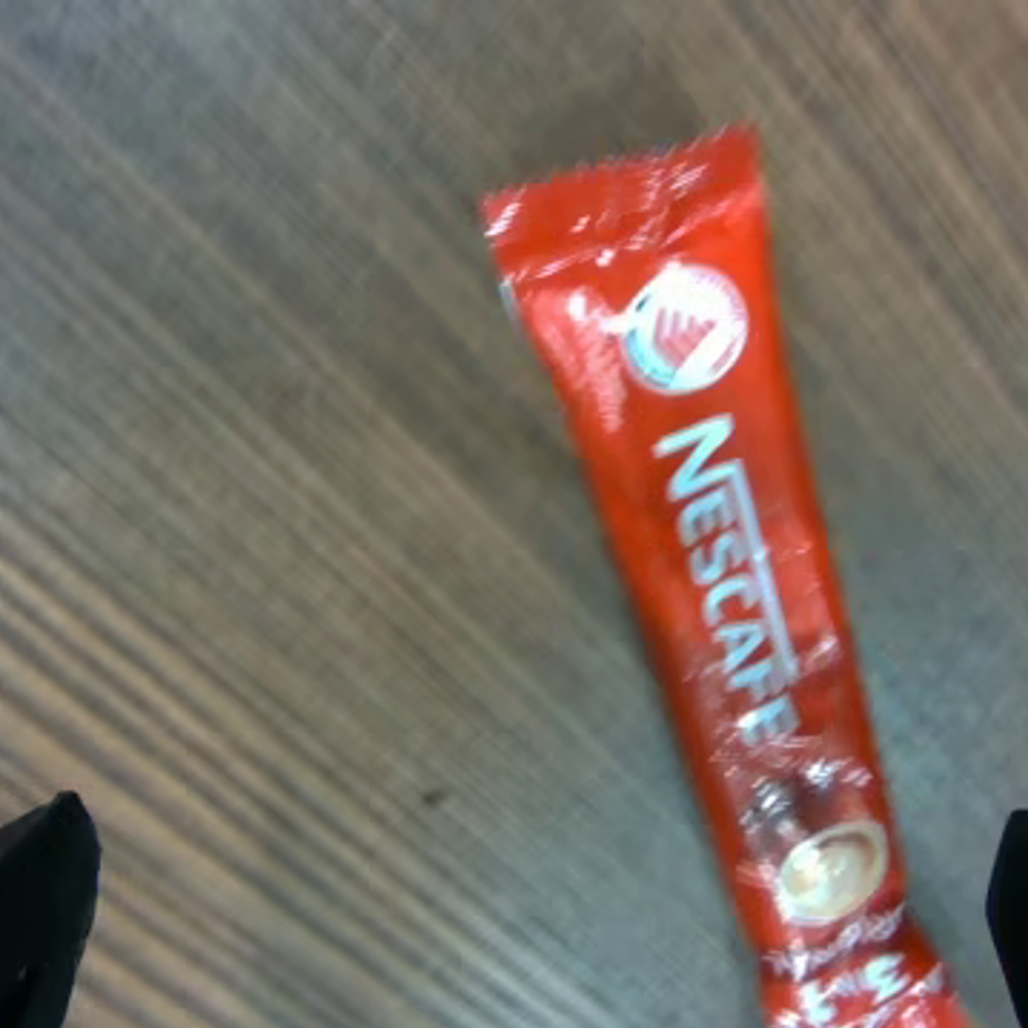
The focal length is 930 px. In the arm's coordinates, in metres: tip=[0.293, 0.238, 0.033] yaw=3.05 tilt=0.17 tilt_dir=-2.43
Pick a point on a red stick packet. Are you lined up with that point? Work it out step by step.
Red stick packet: at (625, 241)
Spot straight below the gripper: (509, 662)
Offset right in the image ≈ 0.013 m
Offset up in the image ≈ 0.058 m
Image right, in the arm's axes = (cos(yaw), sin(yaw)) = (cos(3.05), sin(3.05)) = (-0.996, 0.091)
Image up, in the arm's axes = (-sin(yaw), cos(yaw)) = (-0.091, -0.996)
Move = offset right × image right + offset up × image up = 0.013 × (-0.996, 0.091) + 0.058 × (-0.091, -0.996) = (-0.018, -0.057) m
Goal = tip + move = (0.293, 0.238) + (-0.018, -0.057) = (0.275, 0.181) m
Length of the move = √((-0.018)² + (-0.057)²) = 0.060 m
Lined up (within 0.02 m)? 0.060 ≥ 0.02, so no
